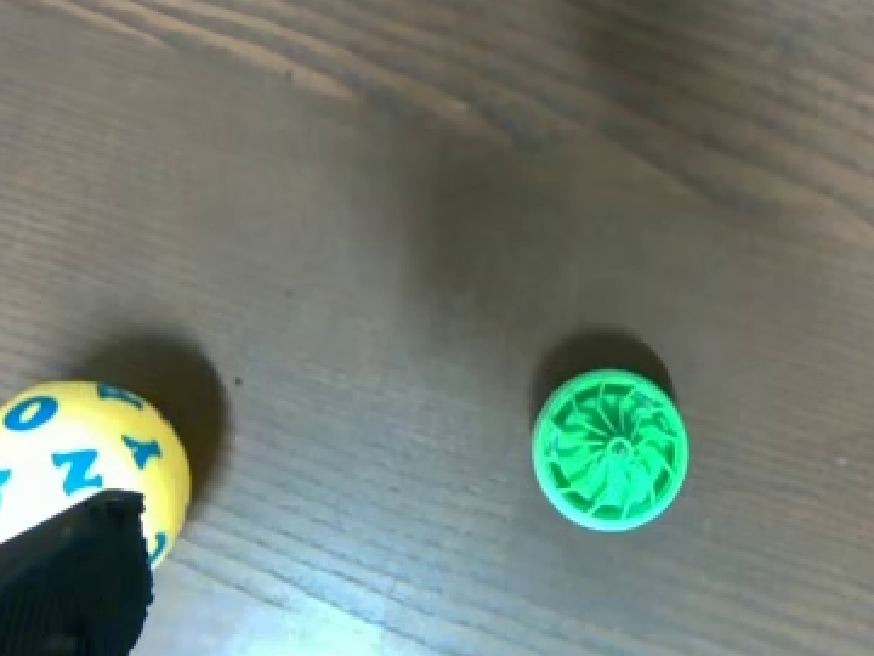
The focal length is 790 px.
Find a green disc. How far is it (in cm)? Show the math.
Location: (613, 448)
Edge pixels: (610, 370), (610, 530)
Size in pixels = 530 - 370 = 160 px
Real size: about 5.2 cm
Distance from the camera = focal length * real size / size in pixels = 790 * 5.2 / 160 = 25.7 cm
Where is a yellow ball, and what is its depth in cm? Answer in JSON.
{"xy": [78, 438], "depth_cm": 21.9}
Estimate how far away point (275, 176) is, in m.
0.294
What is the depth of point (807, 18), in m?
0.319
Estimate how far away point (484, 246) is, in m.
0.294
